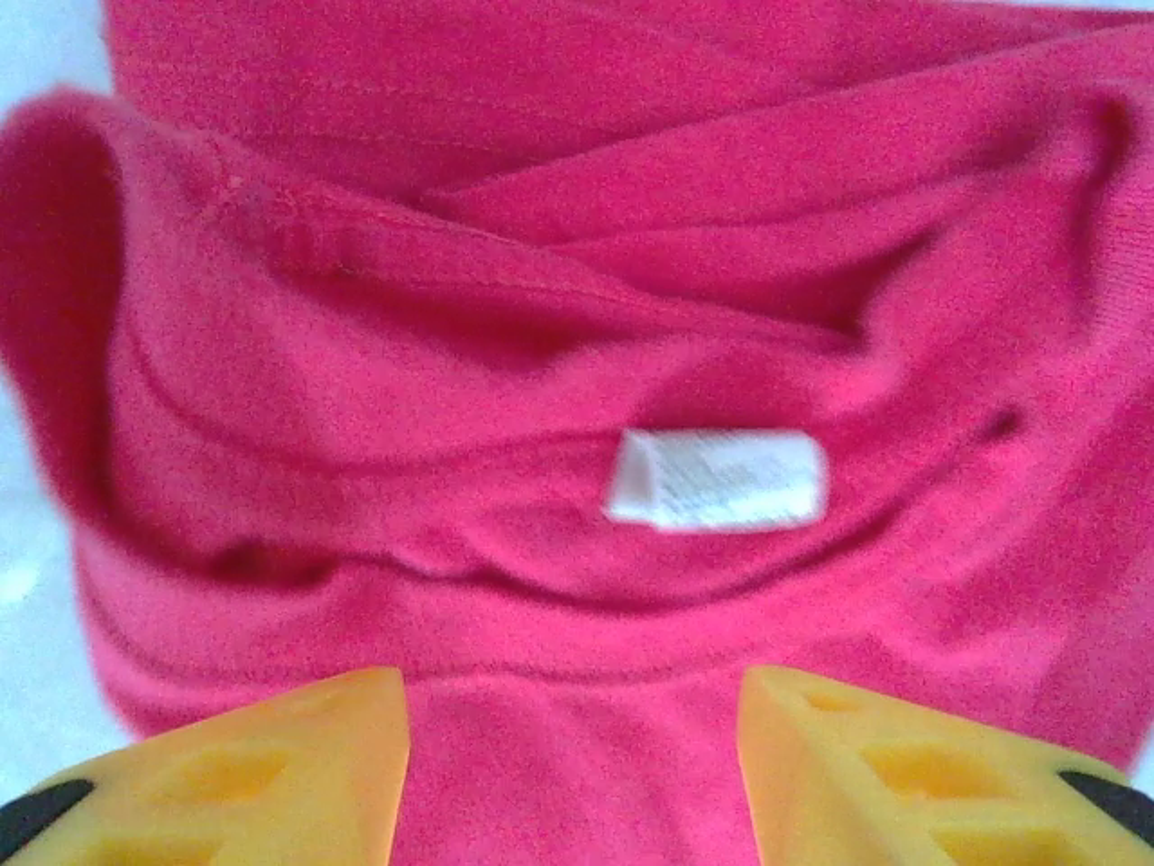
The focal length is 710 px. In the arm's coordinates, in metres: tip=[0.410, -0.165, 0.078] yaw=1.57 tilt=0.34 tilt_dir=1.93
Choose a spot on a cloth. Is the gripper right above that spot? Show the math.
Cloth: at (577, 325)
Spot straight below the gripper: (517, 591)
Error right in the image ≈ 0.011 m
Error up in the image ≈ 0.044 m
Image right, in the arm's axes = (cos(yaw), sin(yaw)) = (cos(1.57), sin(1.57)) = (0.001, 1.000)
Image up, in the arm's axes = (-sin(yaw), cos(yaw)) = (-1.000, 0.001)
Move = error right · image right + error up · image up = 0.011 · (0.001, 1.000) + 0.044 · (-1.000, 0.001) = (-0.044, 0.011) m
Goal = tip + move = (0.410, -0.165) + (-0.044, 0.011) = (0.366, -0.154) m
Distance to move = √((-0.044)² + 0.011²) = 0.045 m
Lined up (within 0.02 m)? 0.045 ≥ 0.02, so no
